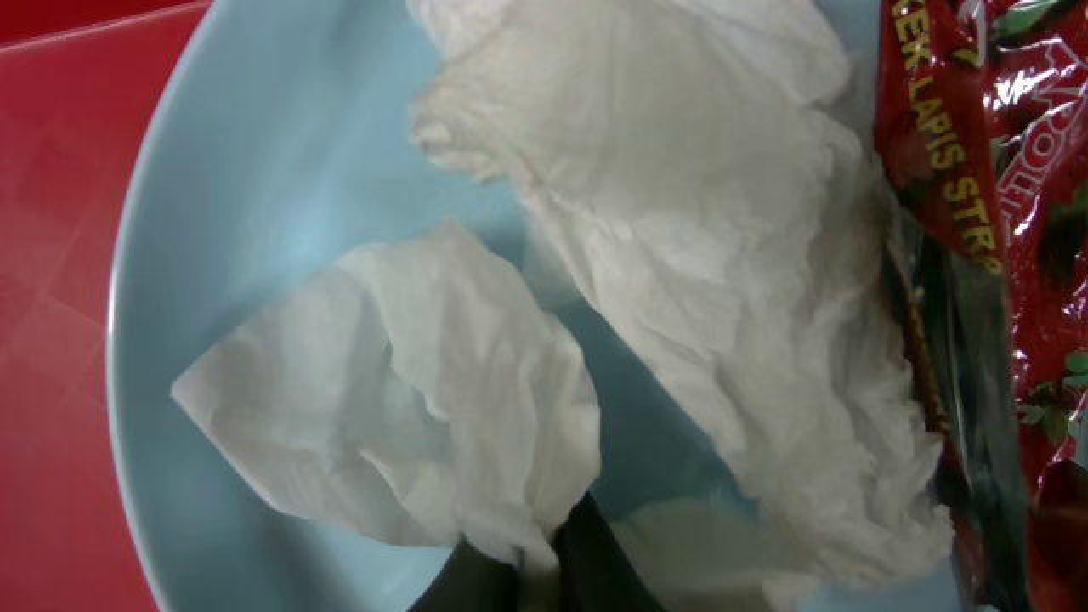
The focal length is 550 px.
1. What are the coordinates, in inches, of the red Apollo wrapper in a camera-centered frame with axes x right, y up, z backward?
(2.4, 1.4, -3.0)
